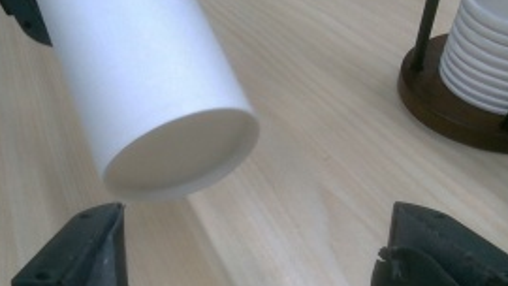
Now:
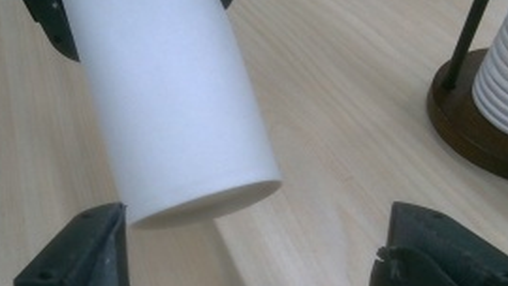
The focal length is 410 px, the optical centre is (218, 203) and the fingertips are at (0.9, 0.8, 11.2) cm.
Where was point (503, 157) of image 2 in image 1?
[472, 127]
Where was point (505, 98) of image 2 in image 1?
[469, 72]
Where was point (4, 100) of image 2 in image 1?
out of view
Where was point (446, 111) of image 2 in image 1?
[416, 91]
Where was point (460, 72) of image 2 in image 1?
[425, 54]
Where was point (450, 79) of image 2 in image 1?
[417, 62]
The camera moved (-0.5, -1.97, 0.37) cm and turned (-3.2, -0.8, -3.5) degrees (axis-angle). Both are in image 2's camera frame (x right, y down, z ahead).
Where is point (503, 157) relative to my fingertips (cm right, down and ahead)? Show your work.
Same point in image 1: (472, 127)
Lens distortion: small
With the camera's turn undone = (472, 127) rotated by (3.2, 0.8, 3.5) degrees = (488, 118)
Parallax in y = 118 - 157 = -39 px
Pixels from centre = 118 - 203 = -85 px
Depth = (focal length * move down - pixels from centre * move ahead) / parallax = (410 * (-1.97) - (-85) * 0.37) / (-39) = (-807.7 - (-31.45)) / (-39) = -776.25 / (-39) = 19.9 cm
Right of the camera ~ 14.0 cm
Down from the camera ~ -2.3 cm
Offset = (right, down, depth) - fingertips = (14.0, -2.3, 19.9) - (0.9, 0.8, 11.2) = (13.1, -3.1, 8.7) cm
Would the fingertips close on that exact spot? no
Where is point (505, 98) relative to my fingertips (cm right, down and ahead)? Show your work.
Same point in image 1: (469, 72)
Lens distortion: small
With the camera's turn undone = (469, 72) rotated by (3.2, 0.8, 3.5) degrees = (490, 61)
Parallax in y = 61 - 98 = -37 px
Pixels from centre = 61 - 203 = -142 px
Depth = (focal length * move down - pixels from centre * move ahead) / parallax = (410 * (-1.97) - (-142) * 0.37) / (-37) = (-807.7 - (-52.54)) / (-37) = -755.16 / (-37) = 20.4 cm
Right of the camera = (x - centre x) * depth / focal length = (505 - 218) * 20.4 / 410 = 14.3 cm
Down from the camera = (y - centre y) * depth / focal length = (98 - 203) * 20.4 / 410 = -5.2 cm
Offset = (right, down, depth) - fingertips = (14.3, -5.2, 20.4) - (0.9, 0.8, 11.2) = (13.4, -6.0, 9.2) cm
Would the fingertips close on that exact spot? no
